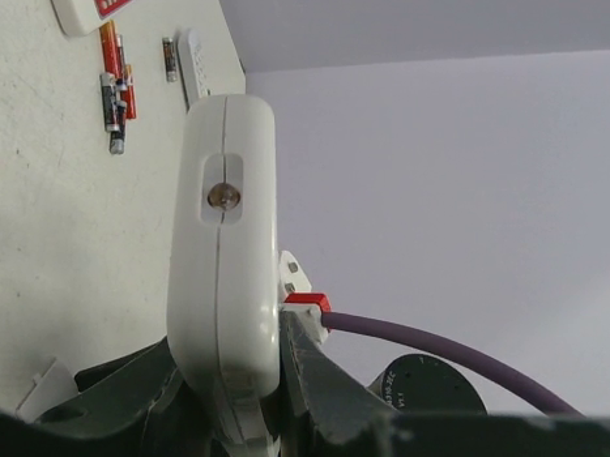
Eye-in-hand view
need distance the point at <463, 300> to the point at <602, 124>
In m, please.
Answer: 0.389 metres
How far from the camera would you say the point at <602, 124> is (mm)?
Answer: 918 millimetres
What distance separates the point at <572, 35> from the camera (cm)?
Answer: 91.0 centimetres
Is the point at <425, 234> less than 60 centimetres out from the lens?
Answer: No
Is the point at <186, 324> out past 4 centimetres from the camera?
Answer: Yes
